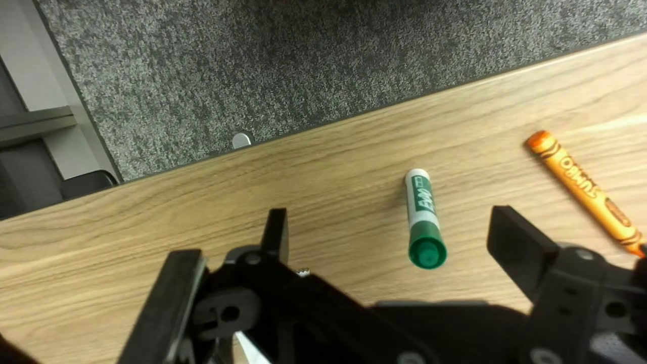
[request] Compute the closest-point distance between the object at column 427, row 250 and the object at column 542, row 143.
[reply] Approximately 0.071 m
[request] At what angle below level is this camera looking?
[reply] Approximately 69 degrees
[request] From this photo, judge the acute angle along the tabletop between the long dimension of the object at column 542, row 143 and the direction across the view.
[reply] Approximately 45 degrees
